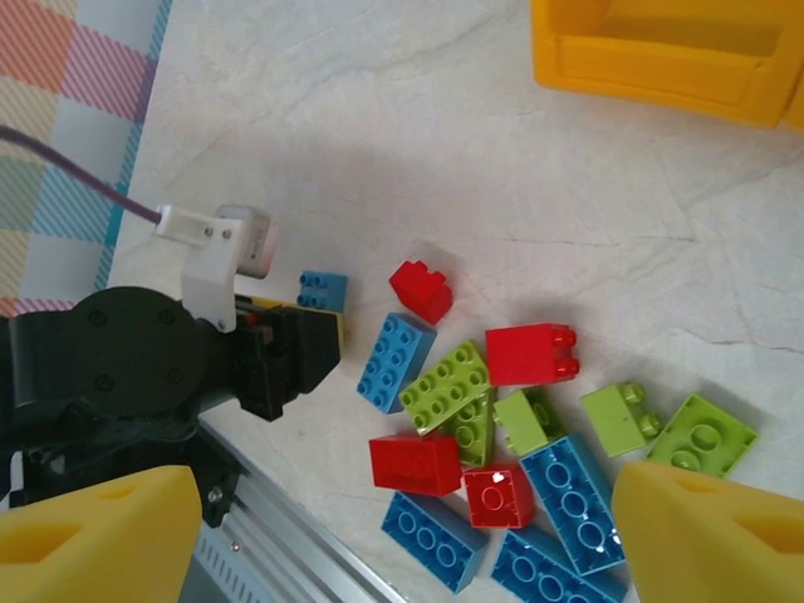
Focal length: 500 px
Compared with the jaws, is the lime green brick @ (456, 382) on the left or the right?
Easy: right.
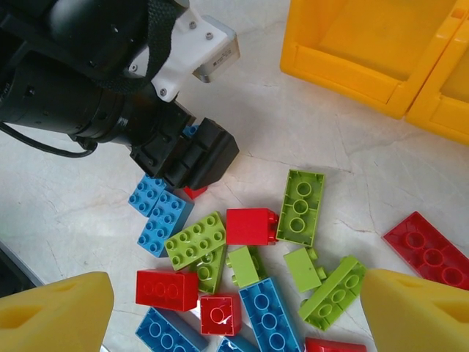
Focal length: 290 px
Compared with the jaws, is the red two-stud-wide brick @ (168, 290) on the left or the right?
Easy: left.
